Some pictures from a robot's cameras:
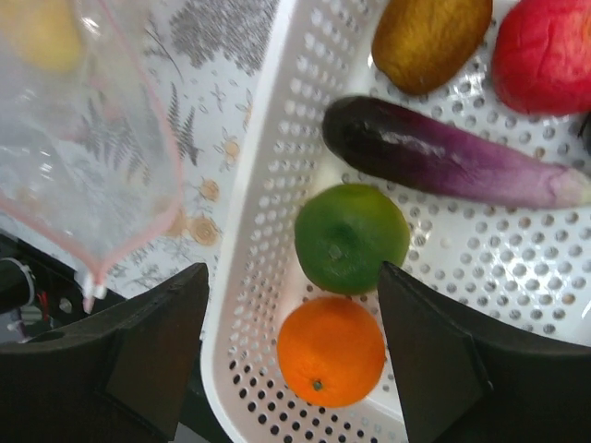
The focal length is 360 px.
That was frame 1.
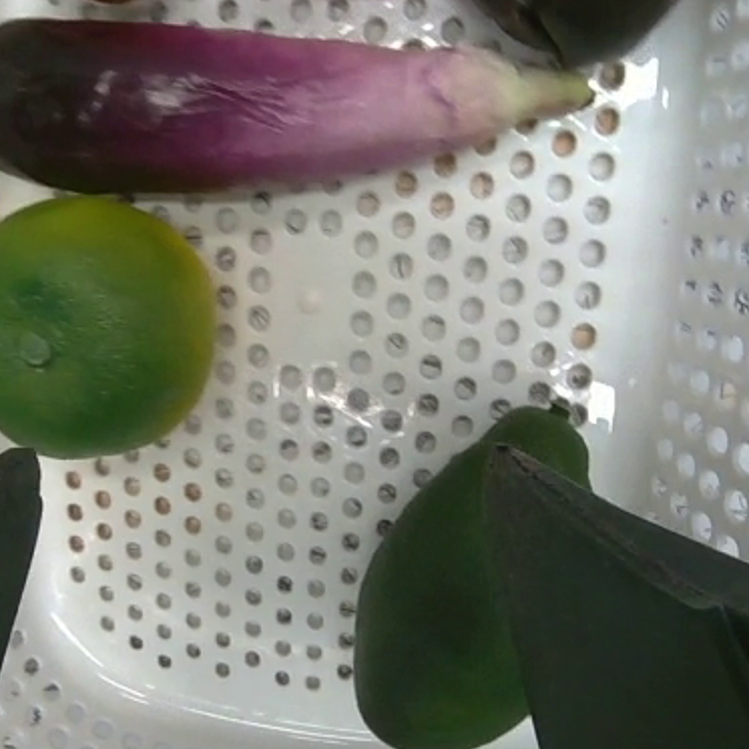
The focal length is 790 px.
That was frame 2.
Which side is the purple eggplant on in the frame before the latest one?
right

